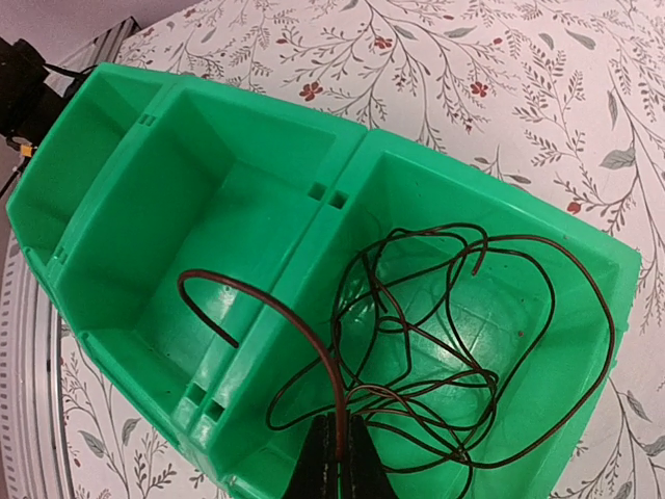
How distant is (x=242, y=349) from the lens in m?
0.121

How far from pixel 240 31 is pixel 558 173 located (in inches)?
12.35

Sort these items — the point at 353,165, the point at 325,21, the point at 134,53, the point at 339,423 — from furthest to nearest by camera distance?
the point at 134,53 → the point at 325,21 → the point at 353,165 → the point at 339,423

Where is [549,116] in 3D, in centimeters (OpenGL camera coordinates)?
(15.2, 9.2, -20.7)

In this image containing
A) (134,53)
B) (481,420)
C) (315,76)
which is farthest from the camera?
(134,53)

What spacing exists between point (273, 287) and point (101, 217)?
4.30 inches

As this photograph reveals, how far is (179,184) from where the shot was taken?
19.8 cm

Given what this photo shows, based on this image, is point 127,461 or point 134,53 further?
point 134,53

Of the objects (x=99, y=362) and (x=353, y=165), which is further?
(x=99, y=362)

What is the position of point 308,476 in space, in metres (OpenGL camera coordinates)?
(-0.005, -0.048, -0.063)

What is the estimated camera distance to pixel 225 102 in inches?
6.43

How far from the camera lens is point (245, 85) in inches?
10.73

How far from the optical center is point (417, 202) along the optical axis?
0.493 feet

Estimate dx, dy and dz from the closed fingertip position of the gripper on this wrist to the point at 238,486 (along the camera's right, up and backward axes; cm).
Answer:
(-4.3, -5.3, -3.4)

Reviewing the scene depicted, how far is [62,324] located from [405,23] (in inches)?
15.56

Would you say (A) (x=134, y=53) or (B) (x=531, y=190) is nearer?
(B) (x=531, y=190)

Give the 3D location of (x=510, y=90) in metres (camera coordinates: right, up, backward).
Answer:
(0.129, 0.114, -0.219)

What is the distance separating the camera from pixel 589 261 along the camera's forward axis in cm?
11.3

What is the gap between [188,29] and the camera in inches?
13.10

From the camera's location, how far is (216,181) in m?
0.227

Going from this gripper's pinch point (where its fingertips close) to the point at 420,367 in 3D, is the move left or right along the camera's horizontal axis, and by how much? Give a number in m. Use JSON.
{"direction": "right", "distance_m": 0.043}

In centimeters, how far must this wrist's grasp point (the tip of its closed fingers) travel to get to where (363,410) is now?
8.1

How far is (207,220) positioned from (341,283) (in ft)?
0.381

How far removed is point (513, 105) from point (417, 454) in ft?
0.759

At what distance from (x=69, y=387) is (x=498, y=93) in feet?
1.328

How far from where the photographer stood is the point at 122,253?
0.179m

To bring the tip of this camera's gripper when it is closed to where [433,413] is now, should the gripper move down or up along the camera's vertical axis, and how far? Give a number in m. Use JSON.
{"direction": "down", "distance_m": 0.033}
